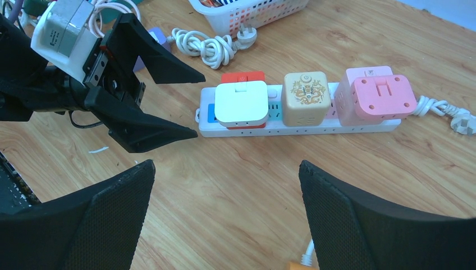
Input: Looking at this shot, are the fingertips on the right side of the long white power strip at [210, 127]? Yes or no?
Output: yes
Input: To close up the space between the gripper and the beige cube at [305, 95], which way should the gripper move sideways?
Output: right
